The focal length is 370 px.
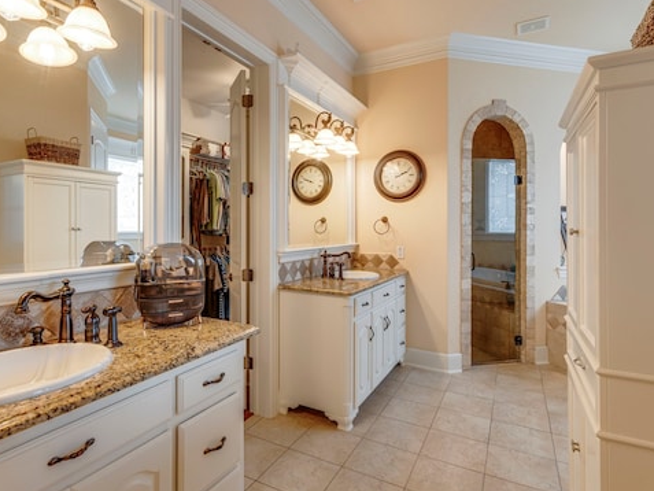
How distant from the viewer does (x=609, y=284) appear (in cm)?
119

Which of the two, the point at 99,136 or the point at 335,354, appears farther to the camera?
the point at 335,354

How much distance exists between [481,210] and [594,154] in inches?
126

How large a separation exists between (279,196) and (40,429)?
1.97m

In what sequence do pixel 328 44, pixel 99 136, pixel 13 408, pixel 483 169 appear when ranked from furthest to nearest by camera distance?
pixel 483 169 > pixel 328 44 > pixel 99 136 > pixel 13 408

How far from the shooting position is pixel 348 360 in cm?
250

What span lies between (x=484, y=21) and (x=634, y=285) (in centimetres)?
289

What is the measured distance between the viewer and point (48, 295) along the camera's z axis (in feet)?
3.97

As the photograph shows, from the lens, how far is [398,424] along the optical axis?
264 cm

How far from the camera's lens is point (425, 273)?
3638mm

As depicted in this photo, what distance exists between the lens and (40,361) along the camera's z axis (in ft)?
3.78

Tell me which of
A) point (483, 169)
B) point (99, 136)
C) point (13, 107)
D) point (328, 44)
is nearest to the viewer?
point (13, 107)

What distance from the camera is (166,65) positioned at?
5.44ft

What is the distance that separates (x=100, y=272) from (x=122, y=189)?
0.38m

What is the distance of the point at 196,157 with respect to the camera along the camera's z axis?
3.72 meters

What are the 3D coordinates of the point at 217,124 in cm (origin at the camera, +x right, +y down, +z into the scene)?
(-130, -143, 413)

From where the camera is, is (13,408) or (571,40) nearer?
(13,408)

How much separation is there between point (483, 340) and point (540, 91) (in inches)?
105

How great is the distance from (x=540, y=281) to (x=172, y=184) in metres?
3.60

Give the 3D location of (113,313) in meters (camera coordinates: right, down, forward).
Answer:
(-0.78, 0.24, 1.27)

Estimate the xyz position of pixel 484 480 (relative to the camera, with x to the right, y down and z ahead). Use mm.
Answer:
(818, 1240, 2128)

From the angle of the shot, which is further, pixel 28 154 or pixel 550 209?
pixel 550 209

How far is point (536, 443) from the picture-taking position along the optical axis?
2516 mm
